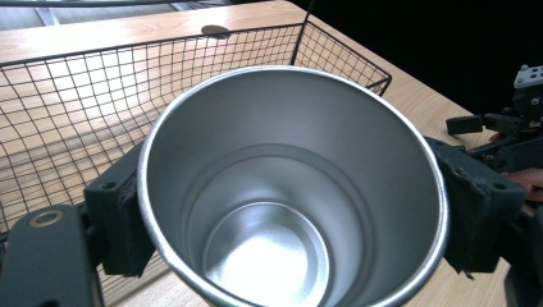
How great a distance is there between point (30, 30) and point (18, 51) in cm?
5.2

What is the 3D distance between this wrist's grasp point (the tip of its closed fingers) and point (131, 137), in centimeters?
22.5

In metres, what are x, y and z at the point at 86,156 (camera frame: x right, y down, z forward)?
(-0.171, 0.003, 0.254)

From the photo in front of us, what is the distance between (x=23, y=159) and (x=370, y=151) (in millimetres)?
293

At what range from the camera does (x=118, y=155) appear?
0.261 m

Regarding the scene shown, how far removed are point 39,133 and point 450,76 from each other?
1.012 meters

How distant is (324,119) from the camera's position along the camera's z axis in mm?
98

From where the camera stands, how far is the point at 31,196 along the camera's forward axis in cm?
22.2

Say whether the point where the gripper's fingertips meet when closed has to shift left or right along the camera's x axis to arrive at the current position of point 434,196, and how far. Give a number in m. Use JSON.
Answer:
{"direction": "right", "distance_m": 0.033}

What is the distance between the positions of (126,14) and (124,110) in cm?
162.9

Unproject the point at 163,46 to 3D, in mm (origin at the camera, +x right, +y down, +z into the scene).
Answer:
(-156, -154, 398)

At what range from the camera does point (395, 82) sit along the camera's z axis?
0.471 metres

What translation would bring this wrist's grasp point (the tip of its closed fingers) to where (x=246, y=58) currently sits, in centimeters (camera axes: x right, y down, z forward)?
(-4.8, -15.4, 31.1)

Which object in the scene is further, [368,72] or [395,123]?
[368,72]

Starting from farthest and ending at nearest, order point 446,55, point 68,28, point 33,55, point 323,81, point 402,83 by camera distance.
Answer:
1. point 446,55
2. point 402,83
3. point 68,28
4. point 33,55
5. point 323,81

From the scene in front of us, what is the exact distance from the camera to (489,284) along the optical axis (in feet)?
0.823

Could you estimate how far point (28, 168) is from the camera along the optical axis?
0.238 m

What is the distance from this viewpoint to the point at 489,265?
7.0cm

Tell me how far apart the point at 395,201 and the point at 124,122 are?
286mm

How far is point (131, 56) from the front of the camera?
1.203 feet

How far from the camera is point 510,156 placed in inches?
11.10

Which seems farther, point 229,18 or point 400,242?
point 229,18

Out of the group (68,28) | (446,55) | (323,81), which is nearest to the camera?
(323,81)

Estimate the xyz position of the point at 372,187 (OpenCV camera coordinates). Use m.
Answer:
(0.034, 0.012, 0.095)

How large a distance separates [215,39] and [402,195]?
435mm

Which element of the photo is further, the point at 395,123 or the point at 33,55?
the point at 33,55

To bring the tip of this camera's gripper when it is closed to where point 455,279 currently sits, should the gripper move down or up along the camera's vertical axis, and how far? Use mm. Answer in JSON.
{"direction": "down", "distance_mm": 105}
